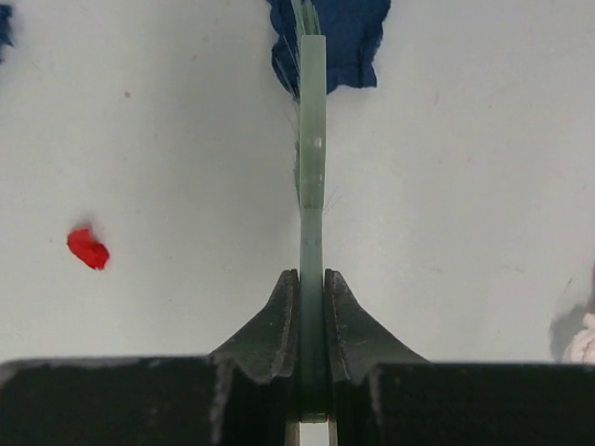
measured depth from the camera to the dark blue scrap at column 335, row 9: 30.7 cm
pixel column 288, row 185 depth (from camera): 32.2 cm
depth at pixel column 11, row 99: 32.6 cm
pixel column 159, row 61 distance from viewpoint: 31.8 cm
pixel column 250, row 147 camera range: 32.1 cm
